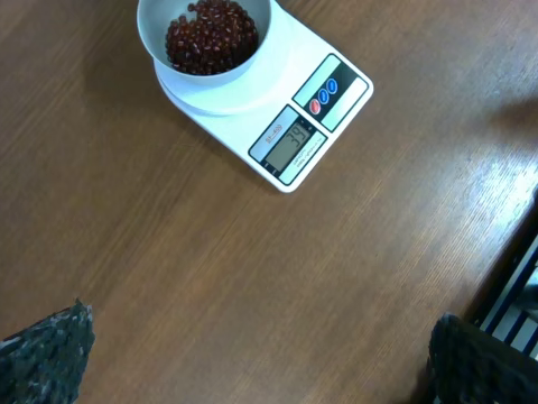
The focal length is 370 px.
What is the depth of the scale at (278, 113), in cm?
39.6
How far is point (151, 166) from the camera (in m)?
0.393
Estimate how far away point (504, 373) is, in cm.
7.0
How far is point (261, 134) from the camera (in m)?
0.375
